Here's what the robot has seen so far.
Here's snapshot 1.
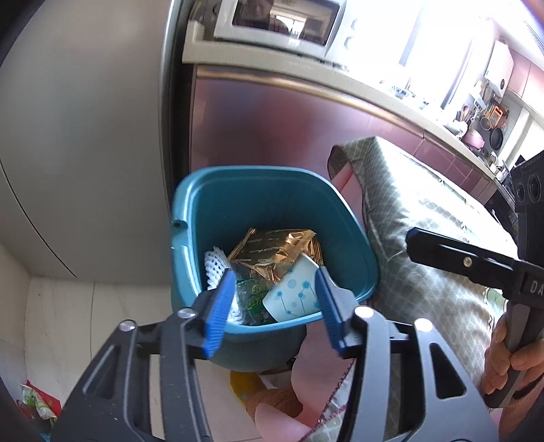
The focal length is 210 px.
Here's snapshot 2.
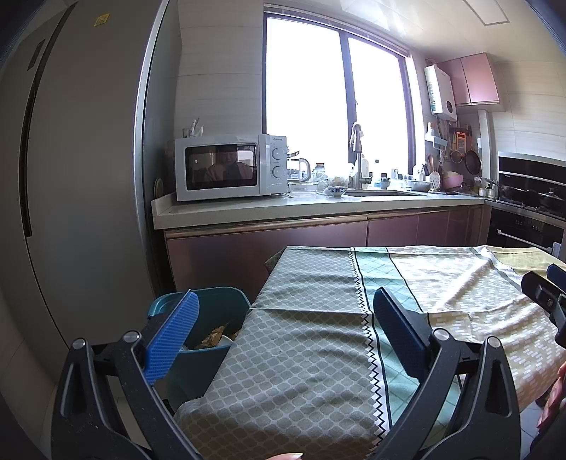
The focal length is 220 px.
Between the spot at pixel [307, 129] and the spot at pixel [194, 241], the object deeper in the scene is the spot at pixel [307, 129].
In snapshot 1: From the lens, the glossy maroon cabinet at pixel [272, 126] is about 0.441 meters away.
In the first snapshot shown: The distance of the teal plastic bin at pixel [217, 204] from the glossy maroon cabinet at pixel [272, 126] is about 0.270 meters.
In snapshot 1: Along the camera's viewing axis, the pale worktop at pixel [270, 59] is 0.318 meters out.
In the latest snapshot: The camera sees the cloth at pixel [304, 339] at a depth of 0.228 meters.
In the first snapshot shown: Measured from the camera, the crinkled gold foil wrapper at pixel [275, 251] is 0.257 meters away.
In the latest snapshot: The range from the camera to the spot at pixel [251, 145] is 0.777 meters.
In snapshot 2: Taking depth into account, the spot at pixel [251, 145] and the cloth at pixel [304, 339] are 0.720 meters apart.
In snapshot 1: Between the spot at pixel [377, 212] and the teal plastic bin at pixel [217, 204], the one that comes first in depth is the spot at pixel [377, 212].
